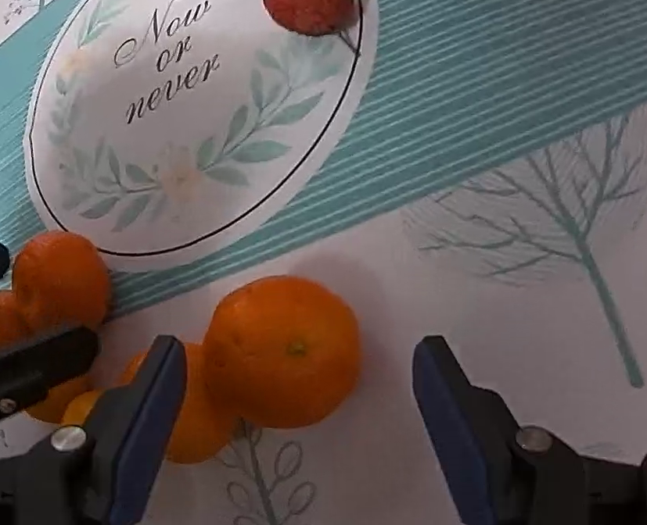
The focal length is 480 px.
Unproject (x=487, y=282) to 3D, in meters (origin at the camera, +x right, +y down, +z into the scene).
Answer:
(0.052, 0.007, 0.144)

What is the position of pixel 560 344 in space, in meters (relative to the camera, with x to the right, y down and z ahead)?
(0.073, 0.026, 0.134)

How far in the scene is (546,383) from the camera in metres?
0.13

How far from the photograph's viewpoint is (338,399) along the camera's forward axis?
0.430ft

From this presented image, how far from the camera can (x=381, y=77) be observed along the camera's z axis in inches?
6.52

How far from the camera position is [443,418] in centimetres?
9.0

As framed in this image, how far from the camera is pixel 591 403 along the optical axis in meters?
0.13

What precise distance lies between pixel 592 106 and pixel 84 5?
276 mm

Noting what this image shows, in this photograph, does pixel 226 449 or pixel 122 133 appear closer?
pixel 226 449

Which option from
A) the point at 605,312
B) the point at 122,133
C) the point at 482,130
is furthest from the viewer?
the point at 122,133

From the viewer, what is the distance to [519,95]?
0.15 meters

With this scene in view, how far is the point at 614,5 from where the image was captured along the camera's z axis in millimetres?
140

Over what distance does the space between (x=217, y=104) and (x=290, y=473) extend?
0.479 feet

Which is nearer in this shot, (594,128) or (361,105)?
(594,128)

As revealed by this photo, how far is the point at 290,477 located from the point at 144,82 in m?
0.18

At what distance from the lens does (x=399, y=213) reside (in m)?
0.16

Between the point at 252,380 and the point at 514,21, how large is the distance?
154 millimetres

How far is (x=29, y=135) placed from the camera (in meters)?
0.23

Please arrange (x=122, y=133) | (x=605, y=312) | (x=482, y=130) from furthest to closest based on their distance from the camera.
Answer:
1. (x=122, y=133)
2. (x=482, y=130)
3. (x=605, y=312)

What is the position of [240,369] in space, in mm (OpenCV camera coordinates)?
(-22, 29, 126)

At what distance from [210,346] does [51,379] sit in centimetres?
5.1

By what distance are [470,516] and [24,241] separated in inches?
9.27

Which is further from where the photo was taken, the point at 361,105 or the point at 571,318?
the point at 361,105
